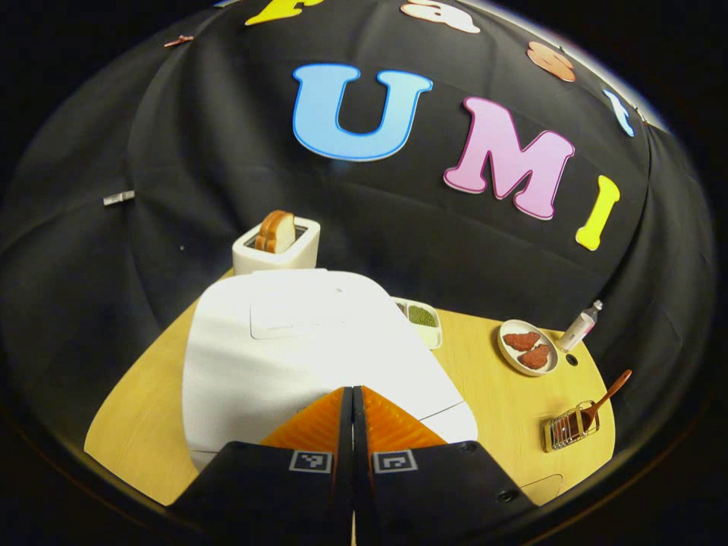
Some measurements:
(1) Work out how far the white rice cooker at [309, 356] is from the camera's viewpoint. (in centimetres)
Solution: 18.1
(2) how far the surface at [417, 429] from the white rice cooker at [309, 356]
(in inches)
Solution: 4.6
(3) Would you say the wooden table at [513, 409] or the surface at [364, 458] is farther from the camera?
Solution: wooden table at [513, 409]
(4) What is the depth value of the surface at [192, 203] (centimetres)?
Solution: 51.9
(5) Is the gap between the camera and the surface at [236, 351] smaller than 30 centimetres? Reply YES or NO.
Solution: YES
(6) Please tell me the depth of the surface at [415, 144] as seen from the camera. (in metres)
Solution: 0.451
